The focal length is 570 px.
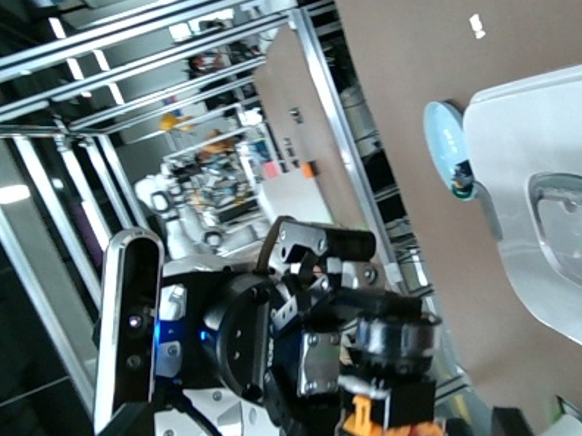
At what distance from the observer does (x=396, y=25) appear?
41.32 inches

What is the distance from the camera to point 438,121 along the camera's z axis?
0.96m

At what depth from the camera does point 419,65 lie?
100.7 centimetres

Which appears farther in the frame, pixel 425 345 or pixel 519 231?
pixel 519 231

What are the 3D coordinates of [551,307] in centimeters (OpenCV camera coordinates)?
(23.9, 8.3, 49.7)

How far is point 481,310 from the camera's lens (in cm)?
119.9

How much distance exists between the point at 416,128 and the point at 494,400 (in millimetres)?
715

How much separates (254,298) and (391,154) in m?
1.15

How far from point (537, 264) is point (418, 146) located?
2.386 ft

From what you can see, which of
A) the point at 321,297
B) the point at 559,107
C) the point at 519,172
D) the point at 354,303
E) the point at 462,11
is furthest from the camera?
the point at 462,11

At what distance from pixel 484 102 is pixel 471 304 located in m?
0.87

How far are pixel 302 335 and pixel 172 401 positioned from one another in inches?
3.80

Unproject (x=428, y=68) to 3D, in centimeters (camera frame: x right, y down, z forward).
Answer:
(24.1, -26.4, 97.4)

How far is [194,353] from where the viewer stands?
13.84 inches

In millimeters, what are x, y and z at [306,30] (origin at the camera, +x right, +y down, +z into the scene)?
(59, -679, 2055)

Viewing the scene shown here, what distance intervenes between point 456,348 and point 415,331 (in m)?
1.41

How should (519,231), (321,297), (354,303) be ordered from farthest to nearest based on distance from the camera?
(519,231), (321,297), (354,303)

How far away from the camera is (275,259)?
1.200ft

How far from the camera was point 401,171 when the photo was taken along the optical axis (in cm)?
139.3

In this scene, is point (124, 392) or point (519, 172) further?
point (519, 172)

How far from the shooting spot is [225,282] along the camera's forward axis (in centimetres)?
35.8

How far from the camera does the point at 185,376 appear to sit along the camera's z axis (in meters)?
0.35

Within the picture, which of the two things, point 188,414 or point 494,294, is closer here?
point 188,414
